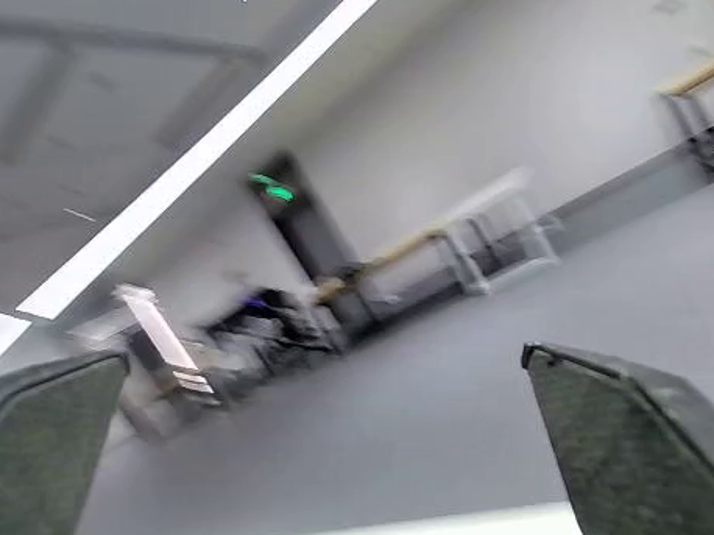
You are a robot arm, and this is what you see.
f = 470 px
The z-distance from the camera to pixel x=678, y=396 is 6.4 centimeters.
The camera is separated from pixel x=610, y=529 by 7.1 centimeters.
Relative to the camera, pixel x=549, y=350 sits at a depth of 9.0 centimeters.
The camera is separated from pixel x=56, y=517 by 7.0 centimeters.
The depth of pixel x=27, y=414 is 6.6 centimeters.
